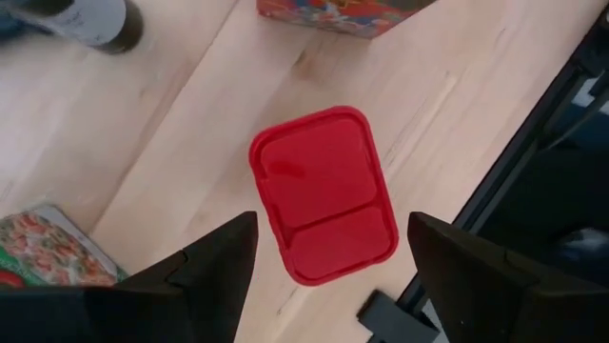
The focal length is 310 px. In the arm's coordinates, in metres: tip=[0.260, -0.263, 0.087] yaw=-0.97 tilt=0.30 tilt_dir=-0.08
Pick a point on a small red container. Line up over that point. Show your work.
Small red container: at (324, 194)
Where the gripper would land: (327, 219)
Offset right in the image ≈ 0.000 m
Offset up in the image ≈ 0.010 m
Image right, in the arm's axes = (cos(yaw), sin(yaw)) = (cos(-0.97), sin(-0.97)) = (0.565, -0.825)
Image up, in the arm's axes = (-sin(yaw), cos(yaw)) = (0.825, 0.565)
Move = offset right × image right + offset up × image up = 0.000 × (0.565, -0.825) + 0.010 × (0.825, 0.565) = (0.008, 0.006) m
New position = tip + move = (0.260, -0.263) + (0.008, 0.006) = (0.268, -0.257) m
Distance to move = √(0.008² + 0.006²) = 0.010 m
Lined up already (within 0.02 m)? 0.010 < 0.02, so yes
